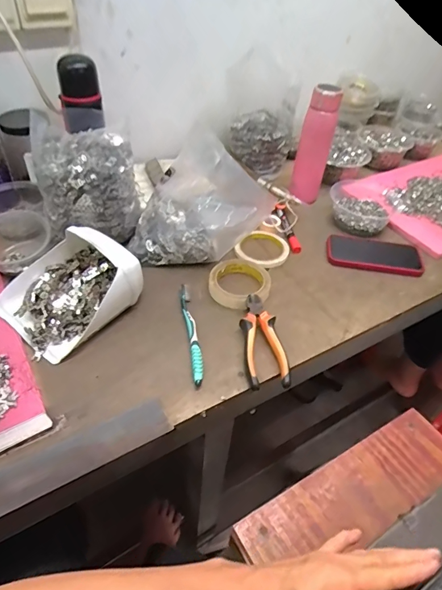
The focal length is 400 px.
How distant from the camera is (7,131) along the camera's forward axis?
0.72 metres

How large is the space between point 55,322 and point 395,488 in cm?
48.5

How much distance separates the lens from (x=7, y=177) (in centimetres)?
75.7

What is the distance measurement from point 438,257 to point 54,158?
0.67 metres

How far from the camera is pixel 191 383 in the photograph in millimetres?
530

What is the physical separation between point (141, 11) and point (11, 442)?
78.7 centimetres

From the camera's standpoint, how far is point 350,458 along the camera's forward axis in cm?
50.8

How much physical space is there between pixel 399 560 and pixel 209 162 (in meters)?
0.57

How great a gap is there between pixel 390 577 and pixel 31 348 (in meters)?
0.47

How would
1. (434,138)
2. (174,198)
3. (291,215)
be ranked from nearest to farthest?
(174,198), (291,215), (434,138)

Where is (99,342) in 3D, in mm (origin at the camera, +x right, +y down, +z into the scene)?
(-171, 67, 569)

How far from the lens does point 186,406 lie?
0.51 meters

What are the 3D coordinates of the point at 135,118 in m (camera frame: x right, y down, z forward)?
(-0.178, -0.368, 0.845)

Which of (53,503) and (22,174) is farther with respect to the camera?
(22,174)

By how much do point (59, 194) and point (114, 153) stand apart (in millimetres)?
109

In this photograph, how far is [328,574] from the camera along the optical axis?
0.31 metres

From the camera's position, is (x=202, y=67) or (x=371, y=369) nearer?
(x=202, y=67)

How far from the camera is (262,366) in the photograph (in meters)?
0.55

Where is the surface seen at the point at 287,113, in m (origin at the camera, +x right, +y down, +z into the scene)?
(0.141, -0.383, 0.857)

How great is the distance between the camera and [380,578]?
31.3 cm

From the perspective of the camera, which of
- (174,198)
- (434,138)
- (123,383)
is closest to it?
(123,383)

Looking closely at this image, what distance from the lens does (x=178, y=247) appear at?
662 millimetres

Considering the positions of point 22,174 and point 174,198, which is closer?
point 174,198
